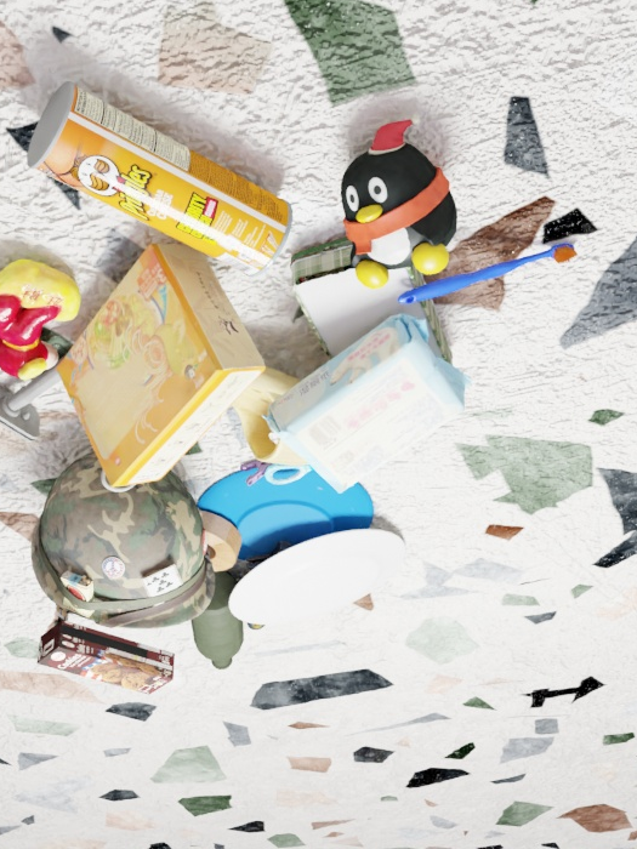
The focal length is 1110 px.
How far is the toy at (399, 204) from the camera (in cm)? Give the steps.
Opposite edges: (384, 124), (384, 285)
Physical size parallel to the image plane ≈ 13.6 cm
Size in pixels = 285 - 124 = 161 px
Depth = focal length * physical size / size in pixels = 1110 * 13.6 / 161 = 93.8 cm
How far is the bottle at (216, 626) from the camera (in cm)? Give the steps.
Opposite edges: (216, 573), (228, 666)
Physical size parallel to the image plane ≈ 13.0 cm
Size in pixels = sqrt((228 - 216)^2 + (666 - 573)^2) = 94 px
Depth = focal length * physical size / size in pixels = 1110 * 13.0 / 94 = 153.5 cm
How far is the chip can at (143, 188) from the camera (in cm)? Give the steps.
Opposite edges: (39, 118), (283, 241)
Physical size parallel to the image plane ≈ 22.9 cm
Size in pixels = sqrt((283 - 39)^2 + (241 - 118)^2) = 273 px
Depth = focal length * physical size / size in pixels = 1110 * 22.9 / 273 = 93.1 cm
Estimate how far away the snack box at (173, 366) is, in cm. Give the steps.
Opposite edges: (224, 291), (87, 438)
Physical size parallel to the image plane ≈ 19.1 cm
Size in pixels = sqrt((224 - 87)^2 + (438 - 291)^2) = 201 px
Depth = focal length * physical size / size in pixels = 1110 * 19.1 / 201 = 105.5 cm
